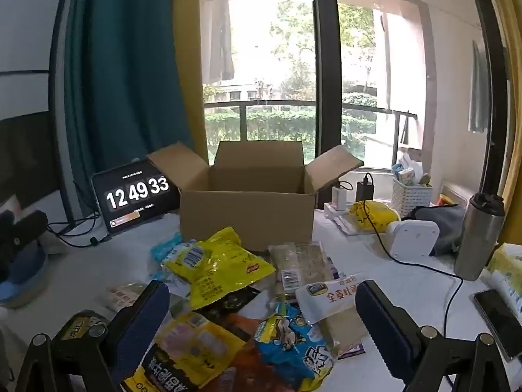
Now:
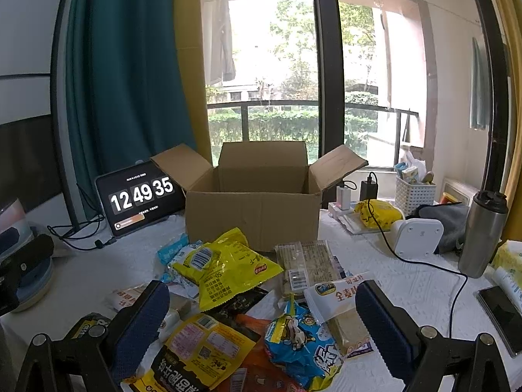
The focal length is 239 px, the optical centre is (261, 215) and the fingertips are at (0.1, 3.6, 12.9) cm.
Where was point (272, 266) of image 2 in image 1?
[264, 266]
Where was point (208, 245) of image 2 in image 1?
[201, 244]
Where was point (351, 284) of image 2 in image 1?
[344, 285]
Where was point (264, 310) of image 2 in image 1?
[256, 310]
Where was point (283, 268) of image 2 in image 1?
[276, 267]
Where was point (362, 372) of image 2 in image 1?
[352, 374]
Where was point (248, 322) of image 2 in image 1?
[239, 321]
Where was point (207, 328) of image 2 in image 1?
[197, 326]
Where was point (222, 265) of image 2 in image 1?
[214, 264]
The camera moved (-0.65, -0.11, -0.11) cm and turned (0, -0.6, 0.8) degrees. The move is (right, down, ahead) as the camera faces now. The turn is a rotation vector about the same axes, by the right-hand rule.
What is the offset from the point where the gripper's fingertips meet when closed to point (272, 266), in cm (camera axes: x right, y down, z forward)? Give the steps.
Match in image 1: (264, 266)
Lens distortion: small
Corrected for the turn = (264, 266) rotated by (0, 0.6, -0.8) degrees = (267, 266)
Disparity in x = 267 - 272 = -5 px, too small to triangulate
Depth: about 33.8 cm
Right of the camera: about 1.5 cm
Down from the camera: about 7.4 cm
Offset = (right, down, depth) - fingertips = (1.5, 7.4, 33.8) - (0.1, 3.6, 12.9) = (1.4, 3.8, 20.9) cm
Between the fingers? no
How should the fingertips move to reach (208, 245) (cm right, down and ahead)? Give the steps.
Match in image 1: (201, 244)
Lens distortion: small
Corrected for the turn = (201, 244) rotated by (0, 0.6, -0.8) degrees = (204, 245)
Disparity in x = 204 - 208 = -4 px, too small to triangulate
Depth: about 35.6 cm
Right of the camera: about -8.1 cm
Down from the camera: about 4.7 cm
Offset = (right, down, depth) - fingertips = (-8.1, 4.7, 35.6) - (0.1, 3.6, 12.9) = (-8.2, 1.1, 22.7) cm
Between the fingers? no
